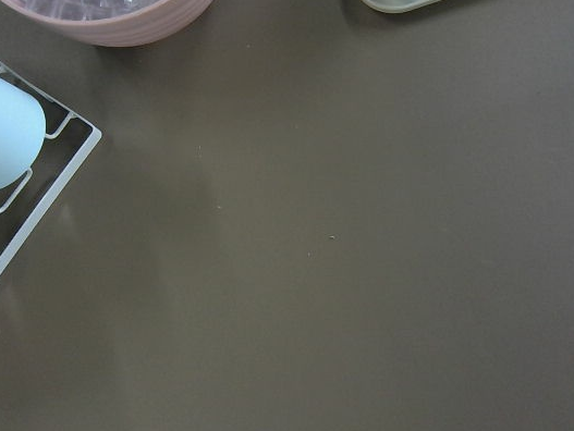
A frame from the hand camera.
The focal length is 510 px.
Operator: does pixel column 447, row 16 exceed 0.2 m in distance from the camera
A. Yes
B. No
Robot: A. Yes
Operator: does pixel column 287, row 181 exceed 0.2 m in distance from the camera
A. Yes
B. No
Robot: A. Yes
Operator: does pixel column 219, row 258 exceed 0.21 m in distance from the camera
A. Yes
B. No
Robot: A. Yes
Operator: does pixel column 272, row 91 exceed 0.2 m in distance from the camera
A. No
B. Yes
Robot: B. Yes
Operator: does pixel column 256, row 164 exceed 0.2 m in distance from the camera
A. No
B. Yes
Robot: B. Yes
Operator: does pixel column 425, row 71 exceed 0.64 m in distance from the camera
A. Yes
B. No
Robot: B. No
